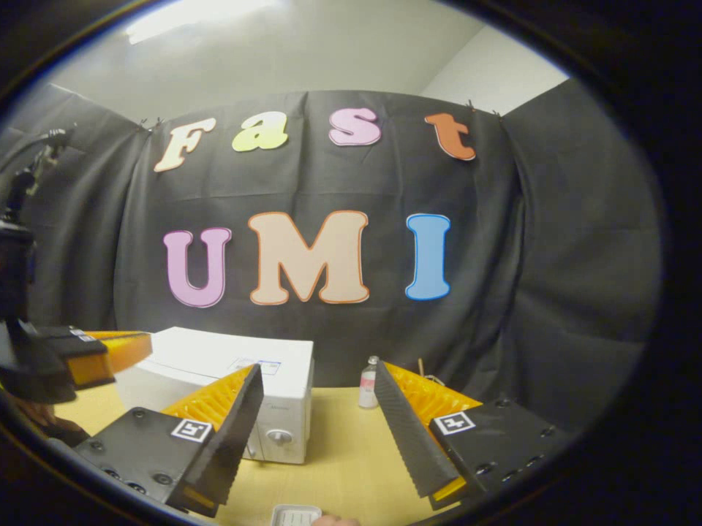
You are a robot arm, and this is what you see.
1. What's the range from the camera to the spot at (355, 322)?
about 70.6 centimeters
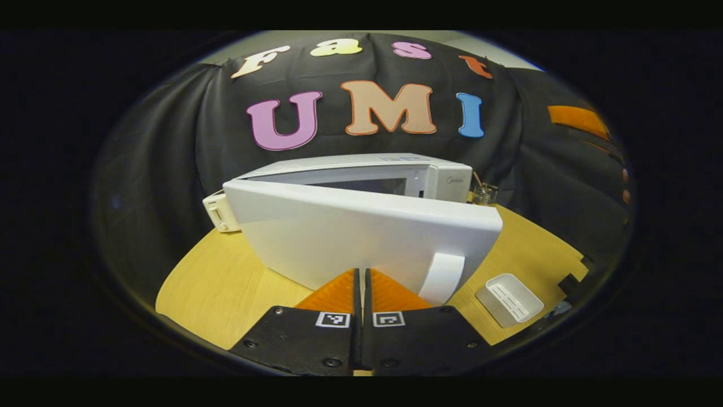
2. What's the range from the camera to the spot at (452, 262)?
about 10.8 centimeters
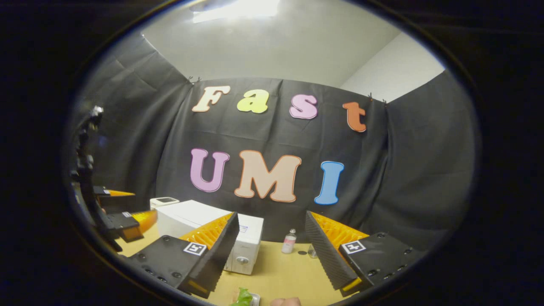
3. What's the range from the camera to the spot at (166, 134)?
about 90.0 centimeters
